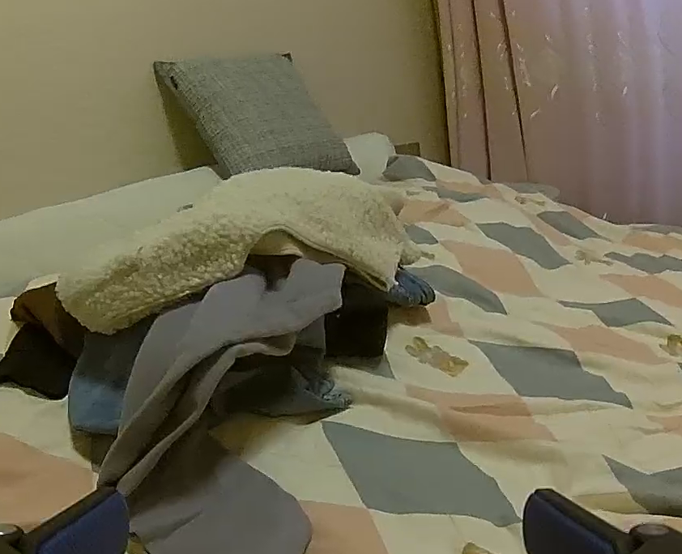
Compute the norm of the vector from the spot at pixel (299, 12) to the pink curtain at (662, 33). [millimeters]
Estimated: 1183 mm.
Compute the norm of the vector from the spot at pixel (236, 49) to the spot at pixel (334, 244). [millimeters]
Estimated: 1137 mm.
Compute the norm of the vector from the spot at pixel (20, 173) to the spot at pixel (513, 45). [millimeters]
Estimated: 1706 mm.
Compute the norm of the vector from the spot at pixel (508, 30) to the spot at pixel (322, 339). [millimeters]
Estimated: 1820 mm.
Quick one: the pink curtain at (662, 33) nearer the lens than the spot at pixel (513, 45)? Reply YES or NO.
YES
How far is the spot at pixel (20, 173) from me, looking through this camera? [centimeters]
It's 115.0 cm away.
